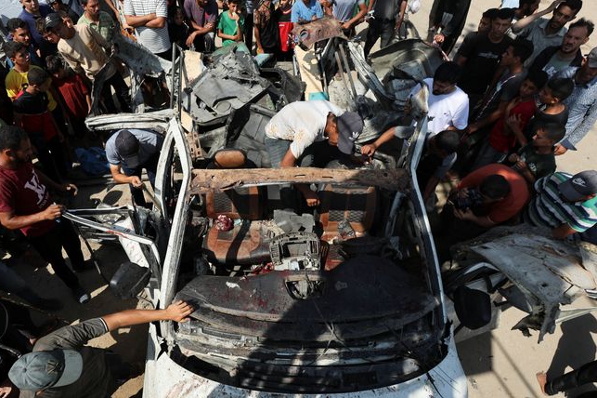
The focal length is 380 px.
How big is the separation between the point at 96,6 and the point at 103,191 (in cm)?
257

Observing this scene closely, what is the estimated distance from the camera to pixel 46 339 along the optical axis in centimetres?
230

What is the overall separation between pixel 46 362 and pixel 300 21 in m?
5.63

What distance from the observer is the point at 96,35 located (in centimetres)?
498

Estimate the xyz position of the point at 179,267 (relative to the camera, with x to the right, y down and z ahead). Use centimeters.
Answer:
(-88, 50, 271)

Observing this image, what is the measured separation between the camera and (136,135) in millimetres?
3924

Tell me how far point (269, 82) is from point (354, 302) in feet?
10.6

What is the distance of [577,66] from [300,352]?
485 centimetres

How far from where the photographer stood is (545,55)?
4903 mm

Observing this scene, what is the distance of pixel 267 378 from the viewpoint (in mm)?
2270

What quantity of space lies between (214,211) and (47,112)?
2.75m

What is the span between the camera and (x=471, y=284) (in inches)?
114

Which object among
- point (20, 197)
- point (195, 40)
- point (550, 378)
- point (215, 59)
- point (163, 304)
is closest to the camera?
point (163, 304)

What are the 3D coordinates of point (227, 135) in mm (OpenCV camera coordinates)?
(-858, -752, 4413)

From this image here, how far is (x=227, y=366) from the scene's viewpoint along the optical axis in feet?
7.71

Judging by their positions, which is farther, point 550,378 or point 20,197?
point 550,378

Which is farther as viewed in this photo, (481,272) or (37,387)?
(481,272)

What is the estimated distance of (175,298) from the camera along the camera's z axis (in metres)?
2.48

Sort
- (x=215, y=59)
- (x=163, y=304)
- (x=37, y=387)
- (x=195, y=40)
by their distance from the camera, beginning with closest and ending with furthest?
(x=37, y=387)
(x=163, y=304)
(x=215, y=59)
(x=195, y=40)

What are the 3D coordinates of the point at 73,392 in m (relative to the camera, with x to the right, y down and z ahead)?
(-1.45, 1.25, 2.32)

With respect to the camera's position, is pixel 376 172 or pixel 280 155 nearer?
pixel 376 172

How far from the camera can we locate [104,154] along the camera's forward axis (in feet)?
17.2

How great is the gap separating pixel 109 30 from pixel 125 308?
394 centimetres
